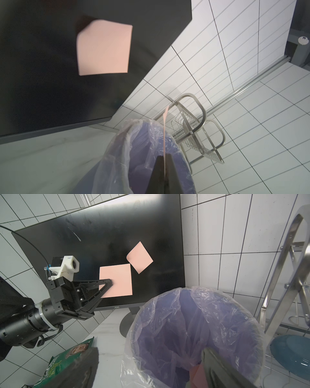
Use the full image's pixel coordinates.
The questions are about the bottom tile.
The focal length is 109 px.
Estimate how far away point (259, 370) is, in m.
0.149
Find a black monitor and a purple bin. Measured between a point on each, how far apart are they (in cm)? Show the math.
Black monitor: pixel (103, 236), depth: about 37.4 cm
Purple bin: pixel (218, 294), depth: about 27.2 cm
Offset across the image: about 37.9 cm
Depth offset = 37.4 - 27.2 = 10.2 cm
Total distance = sqrt(offset across the image^2 + depth offset^2) = sqrt(37.9^2 + 10.2^2) = 39.2 cm
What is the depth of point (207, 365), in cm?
8.9
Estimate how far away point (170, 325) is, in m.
0.366
